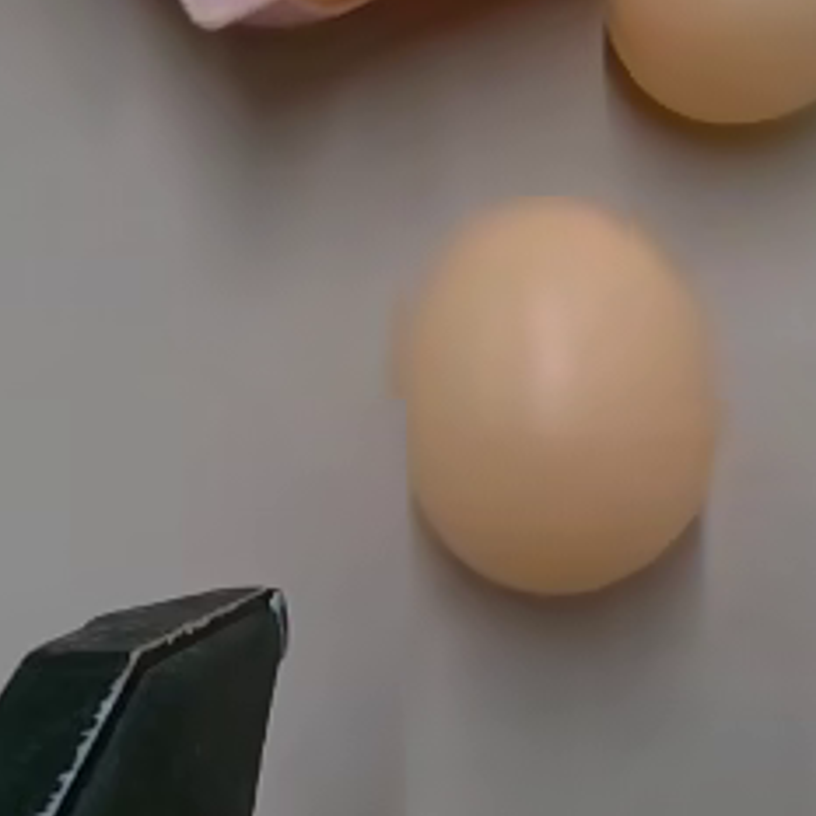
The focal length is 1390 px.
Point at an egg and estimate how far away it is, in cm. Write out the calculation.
Position in the image: (555, 397)
Edge pixels: (529, 200), (585, 592)
Apparent span = √((585 − 529)² + (592 − 200)²) = 396 px
True span ≈ 4.7 cm
Distance from the camera = focal length × true span / apparent span = 1390 × 4.7 / 396 = 16.5 cm
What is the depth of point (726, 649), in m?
0.178
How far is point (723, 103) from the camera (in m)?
0.188
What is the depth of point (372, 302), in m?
0.182
